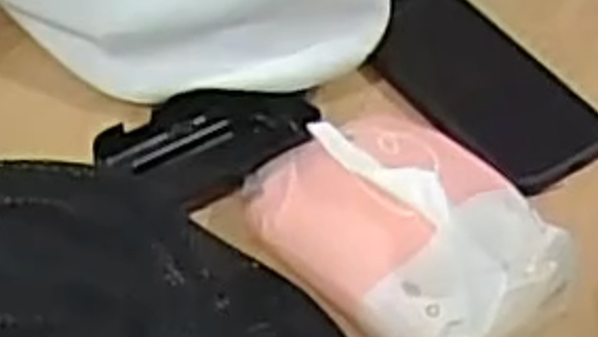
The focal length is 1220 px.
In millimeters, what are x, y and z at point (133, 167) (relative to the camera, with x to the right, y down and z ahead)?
(-79, 0, 584)

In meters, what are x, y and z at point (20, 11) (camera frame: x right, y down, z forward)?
(-0.145, -0.081, 0.623)

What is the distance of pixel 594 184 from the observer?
623 mm

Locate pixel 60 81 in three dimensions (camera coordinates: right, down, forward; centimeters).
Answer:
(-12.4, -4.5, 62.4)

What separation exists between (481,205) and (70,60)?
0.743 feet

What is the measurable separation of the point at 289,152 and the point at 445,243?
0.284 feet

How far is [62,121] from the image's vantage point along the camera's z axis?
60.5 cm

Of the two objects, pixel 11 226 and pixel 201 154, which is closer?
pixel 11 226

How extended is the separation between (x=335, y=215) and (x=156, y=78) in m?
0.13

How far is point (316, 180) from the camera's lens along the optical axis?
1.800ft

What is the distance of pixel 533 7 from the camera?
0.71 meters

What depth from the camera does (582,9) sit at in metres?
0.71

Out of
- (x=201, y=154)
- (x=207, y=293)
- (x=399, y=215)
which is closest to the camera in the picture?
(x=207, y=293)

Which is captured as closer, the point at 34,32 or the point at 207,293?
the point at 207,293

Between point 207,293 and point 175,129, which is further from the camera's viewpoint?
point 175,129

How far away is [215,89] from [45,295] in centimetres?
17.6

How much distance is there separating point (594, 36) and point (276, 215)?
0.806 feet

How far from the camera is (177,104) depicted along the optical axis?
605mm

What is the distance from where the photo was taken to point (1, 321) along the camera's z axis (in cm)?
46.2

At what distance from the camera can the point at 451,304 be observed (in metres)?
0.51

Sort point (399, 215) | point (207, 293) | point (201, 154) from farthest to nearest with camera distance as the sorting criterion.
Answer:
1. point (201, 154)
2. point (399, 215)
3. point (207, 293)

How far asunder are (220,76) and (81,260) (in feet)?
0.52

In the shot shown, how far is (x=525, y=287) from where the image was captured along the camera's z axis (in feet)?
1.70
